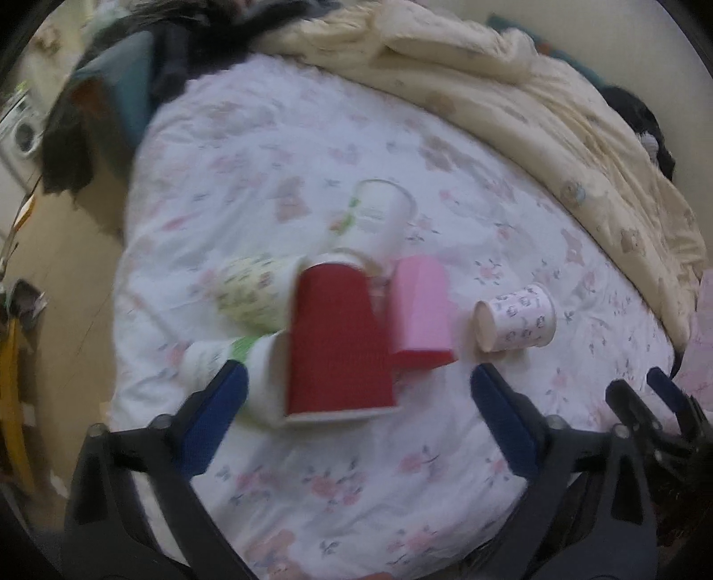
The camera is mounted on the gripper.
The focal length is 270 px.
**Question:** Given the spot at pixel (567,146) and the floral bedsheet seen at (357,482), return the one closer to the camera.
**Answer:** The floral bedsheet seen at (357,482).

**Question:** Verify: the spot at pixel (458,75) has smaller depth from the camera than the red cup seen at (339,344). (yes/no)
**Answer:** No.

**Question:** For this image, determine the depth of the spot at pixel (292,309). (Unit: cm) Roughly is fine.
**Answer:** 20 cm.

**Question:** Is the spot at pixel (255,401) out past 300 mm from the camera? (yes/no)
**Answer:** No.

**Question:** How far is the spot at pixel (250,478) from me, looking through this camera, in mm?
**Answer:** 175 mm.

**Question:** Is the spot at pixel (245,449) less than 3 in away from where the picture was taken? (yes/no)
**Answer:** No.

